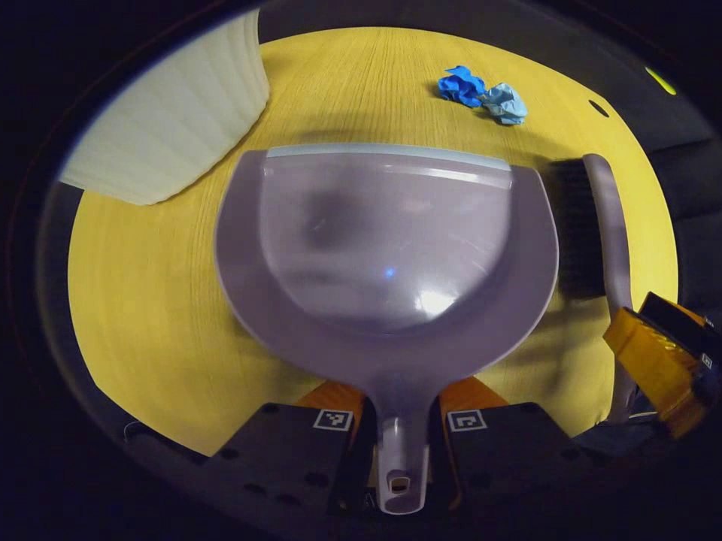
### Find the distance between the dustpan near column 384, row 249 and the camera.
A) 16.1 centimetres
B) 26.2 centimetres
A) 16.1 centimetres

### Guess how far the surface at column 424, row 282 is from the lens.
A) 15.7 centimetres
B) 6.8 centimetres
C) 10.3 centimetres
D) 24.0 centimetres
A) 15.7 centimetres

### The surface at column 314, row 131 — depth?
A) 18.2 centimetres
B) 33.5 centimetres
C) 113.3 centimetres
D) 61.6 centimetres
A) 18.2 centimetres

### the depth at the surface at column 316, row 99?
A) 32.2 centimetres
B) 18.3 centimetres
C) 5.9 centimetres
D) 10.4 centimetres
B) 18.3 centimetres

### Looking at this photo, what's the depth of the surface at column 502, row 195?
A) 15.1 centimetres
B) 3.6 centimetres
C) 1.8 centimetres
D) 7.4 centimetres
A) 15.1 centimetres

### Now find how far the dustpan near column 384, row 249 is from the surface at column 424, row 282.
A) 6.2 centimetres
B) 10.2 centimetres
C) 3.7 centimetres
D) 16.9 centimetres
C) 3.7 centimetres

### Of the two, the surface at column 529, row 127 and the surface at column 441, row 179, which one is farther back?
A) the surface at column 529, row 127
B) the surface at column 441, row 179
A) the surface at column 529, row 127

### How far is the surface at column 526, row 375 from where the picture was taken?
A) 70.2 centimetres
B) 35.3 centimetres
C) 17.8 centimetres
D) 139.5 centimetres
C) 17.8 centimetres

